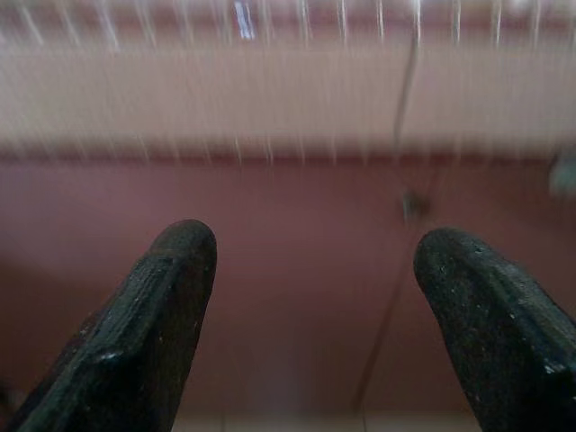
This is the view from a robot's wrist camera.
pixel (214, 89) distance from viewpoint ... 8 in
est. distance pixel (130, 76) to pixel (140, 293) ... 7 in
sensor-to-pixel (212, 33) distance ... 7 in
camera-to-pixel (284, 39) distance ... 7 in
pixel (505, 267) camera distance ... 3 in
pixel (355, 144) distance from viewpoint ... 9 in
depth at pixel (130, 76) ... 8 in
